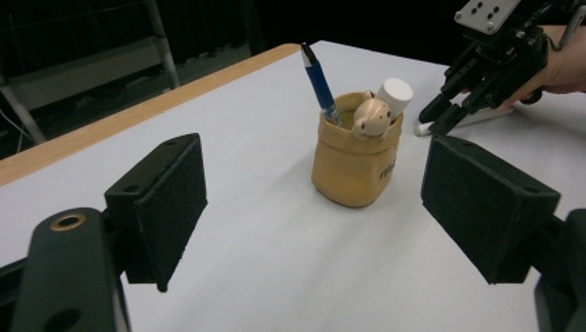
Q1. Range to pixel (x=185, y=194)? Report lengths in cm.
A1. 9 centimeters

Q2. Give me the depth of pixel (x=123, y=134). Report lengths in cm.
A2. 39 centimeters

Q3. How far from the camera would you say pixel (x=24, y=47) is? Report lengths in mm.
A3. 1573 millimeters

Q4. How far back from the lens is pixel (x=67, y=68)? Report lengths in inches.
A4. 57 inches

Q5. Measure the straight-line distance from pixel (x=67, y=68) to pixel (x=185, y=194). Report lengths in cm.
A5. 179 centimeters

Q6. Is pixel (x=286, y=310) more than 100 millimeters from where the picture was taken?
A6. yes

